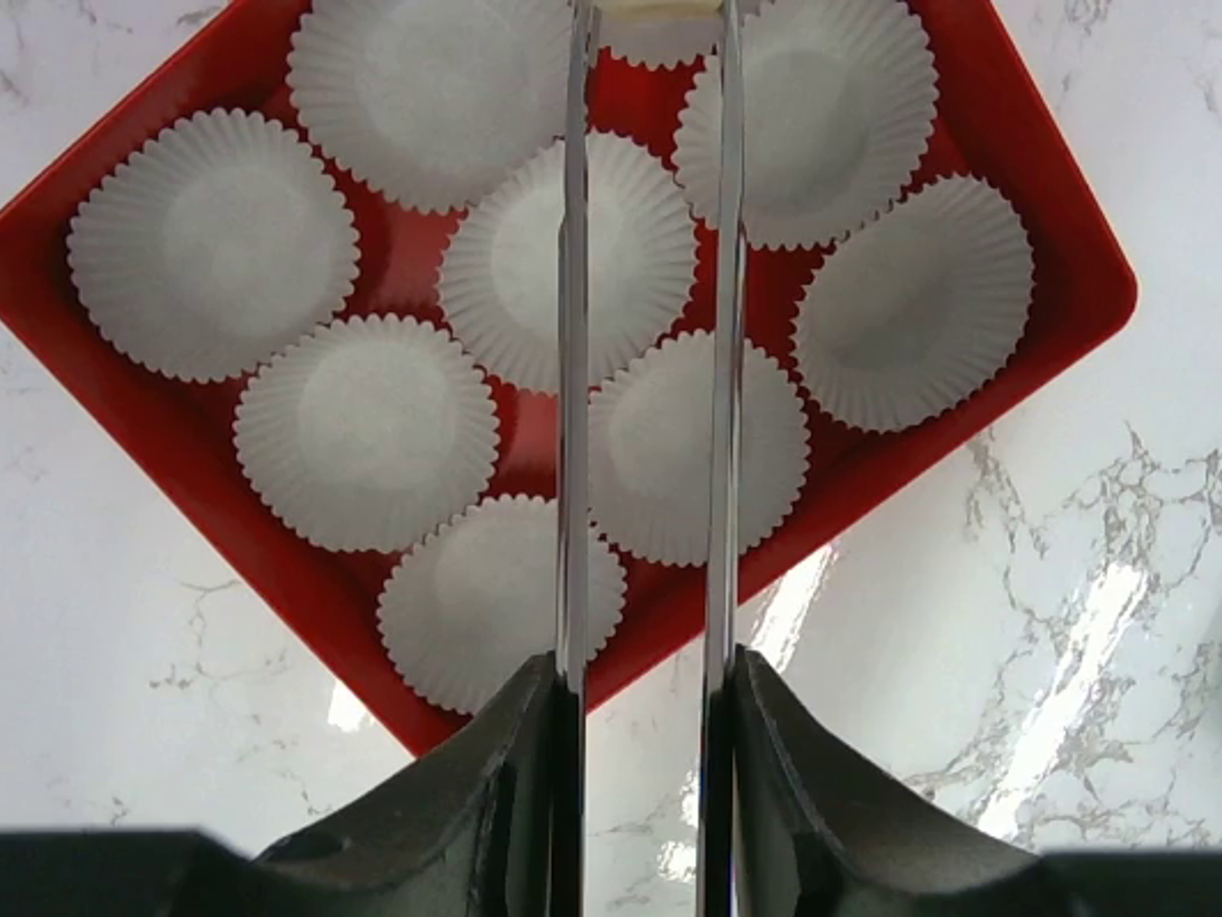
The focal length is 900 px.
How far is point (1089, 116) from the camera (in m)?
0.290
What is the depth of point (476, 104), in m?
0.247
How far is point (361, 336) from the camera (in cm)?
26.2
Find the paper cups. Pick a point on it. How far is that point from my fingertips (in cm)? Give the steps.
Where the fingertips would meet: pixel (644, 668), depth ≈ 14.9 cm
Paper cups: pixel (366, 430), depth ≈ 27.2 cm
Ahead = object depth - fingertip depth = 27.2 - 14.9 = 12.3 cm
Right of the fingertips ≈ -8.5 cm
Down from the fingertips ≈ -5.6 cm
Total distance = √(ahead² + right² + down²) = √(12.3² + (-8.5)² + (-5.6)²) = 16.0 cm
